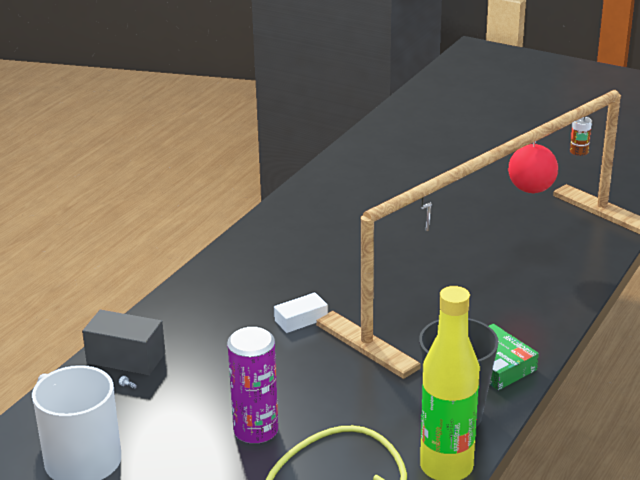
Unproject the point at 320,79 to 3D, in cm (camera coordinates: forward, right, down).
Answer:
(299.6, 0.1, -38.3)

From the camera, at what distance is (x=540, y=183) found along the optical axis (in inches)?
66.84

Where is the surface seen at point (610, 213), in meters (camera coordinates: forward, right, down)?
(1.874, 0.433, -0.040)

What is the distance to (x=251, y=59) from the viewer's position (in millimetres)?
3907

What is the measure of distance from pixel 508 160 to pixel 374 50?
2.969 feet

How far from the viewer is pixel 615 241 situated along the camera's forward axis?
71.98 inches

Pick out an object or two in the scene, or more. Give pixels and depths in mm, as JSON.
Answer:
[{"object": "can", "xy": [253, 385], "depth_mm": 1409}, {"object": "mug", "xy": [79, 433], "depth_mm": 1367}]

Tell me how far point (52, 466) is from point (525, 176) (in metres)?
0.730

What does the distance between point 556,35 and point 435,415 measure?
2478 millimetres

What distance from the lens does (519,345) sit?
1.569 metres

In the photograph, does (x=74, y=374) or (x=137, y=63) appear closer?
(x=74, y=374)

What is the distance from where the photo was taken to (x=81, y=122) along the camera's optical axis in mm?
3706

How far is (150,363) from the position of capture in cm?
157.0

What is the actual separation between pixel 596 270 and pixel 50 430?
2.639 feet

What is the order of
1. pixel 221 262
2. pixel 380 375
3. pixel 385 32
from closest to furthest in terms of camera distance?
pixel 380 375 < pixel 221 262 < pixel 385 32

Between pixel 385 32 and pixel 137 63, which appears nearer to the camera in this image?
pixel 385 32

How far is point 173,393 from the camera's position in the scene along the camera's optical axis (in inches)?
60.71

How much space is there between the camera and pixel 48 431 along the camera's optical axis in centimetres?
137.3
